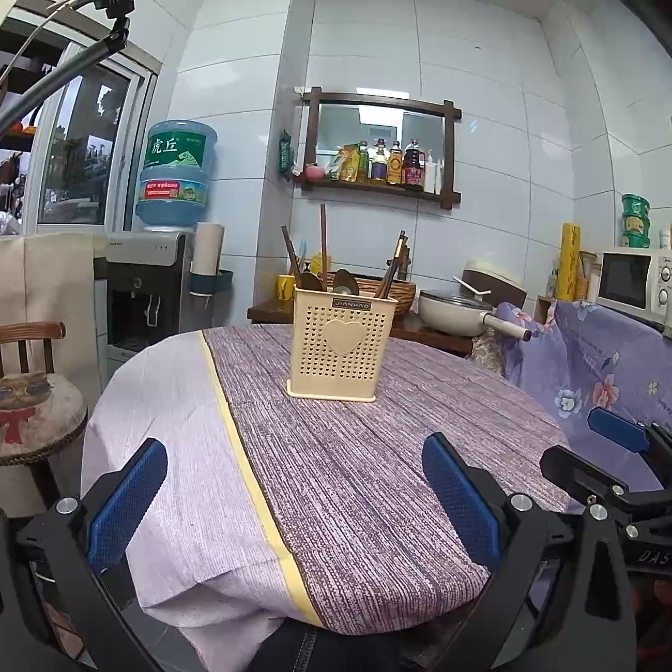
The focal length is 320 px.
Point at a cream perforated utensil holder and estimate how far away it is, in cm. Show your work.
Pixel: (339, 332)
Edge pixels: (334, 399), (346, 295)
Span in pixels = sqrt((346 - 334)^2 + (399 - 295)^2) = 105 px
True span: about 14.9 cm
Depth = focal length * true span / span in pixels = 320 * 14.9 / 105 = 45.4 cm
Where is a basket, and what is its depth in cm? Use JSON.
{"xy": [402, 290], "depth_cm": 102.8}
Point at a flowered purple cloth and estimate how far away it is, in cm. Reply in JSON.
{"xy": [566, 355], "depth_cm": 85.7}
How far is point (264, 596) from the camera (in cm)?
16.1
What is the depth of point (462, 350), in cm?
94.2
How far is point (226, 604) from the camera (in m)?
0.177
